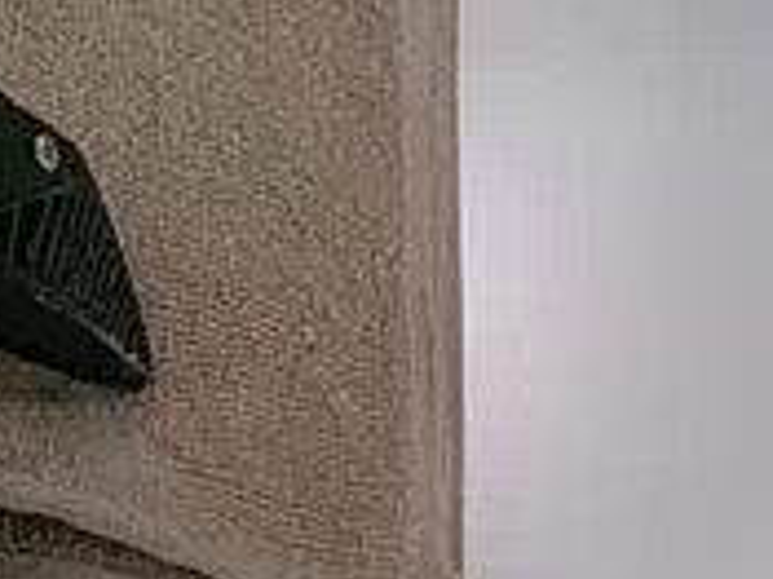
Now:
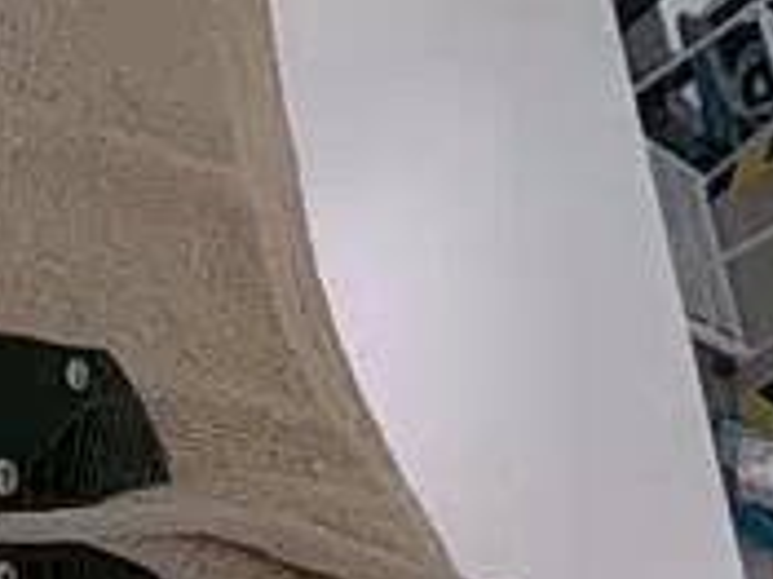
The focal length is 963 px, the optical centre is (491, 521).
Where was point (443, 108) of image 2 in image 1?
[634, 61]
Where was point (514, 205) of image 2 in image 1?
[705, 181]
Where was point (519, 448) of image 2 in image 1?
[695, 474]
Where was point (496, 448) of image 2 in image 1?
[671, 473]
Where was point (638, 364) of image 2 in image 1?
out of view
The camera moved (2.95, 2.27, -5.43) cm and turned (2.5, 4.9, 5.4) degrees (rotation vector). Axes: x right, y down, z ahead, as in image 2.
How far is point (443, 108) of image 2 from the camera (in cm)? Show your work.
Match in image 1: (634, 61)
Lens distortion: small
Without the rotation = (634, 61) rotated by (-2.5, -4.9, -5.4) degrees = (508, 107)
Disparity in x = 508 - 443 = 65 px
Pixels from centre = 508 - 491 = 17 px
Depth = (focal length · move right - pixels from centre · move ahead) / disparity = (963 · 2.95 - 17 · (-5.43)) / 65 = (2840.85 - (-92.31)) / 65 = 2933.16 / 65 = 45.1 cm
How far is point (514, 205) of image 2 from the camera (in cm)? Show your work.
Match in image 1: (705, 181)
Lens distortion: small
Without the rotation = (705, 181) rotated by (-2.5, -4.9, -5.4) degrees = (588, 218)
Disparity in x = 588 - 514 = 74 px
Pixels from centre = 588 - 491 = 97 px
Depth = (focal length · move right - pixels from centre · move ahead) / disparity = (963 · 2.95 - 97 · (-5.43)) / 74 = (2840.85 - (-526.71)) / 74 = 3367.56 / 74 = 45.5 cm
